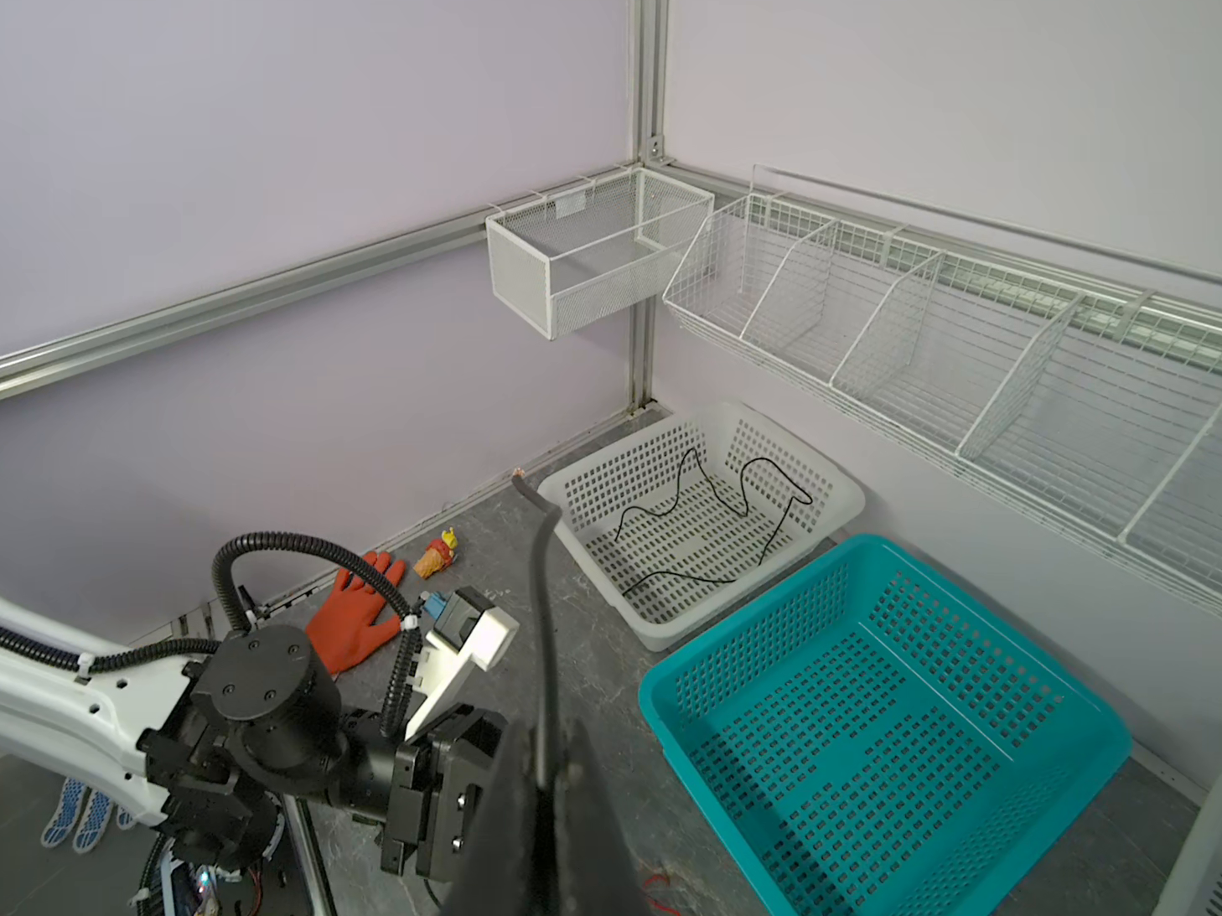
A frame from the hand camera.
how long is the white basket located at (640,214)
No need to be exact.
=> Approximately 0.30 m.
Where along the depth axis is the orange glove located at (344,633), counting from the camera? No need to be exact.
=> About 0.71 m.
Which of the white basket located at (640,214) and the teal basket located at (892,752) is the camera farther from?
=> The more distant is the white basket.
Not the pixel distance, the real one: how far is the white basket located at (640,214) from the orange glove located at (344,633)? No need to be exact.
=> I'd say 0.69 m.
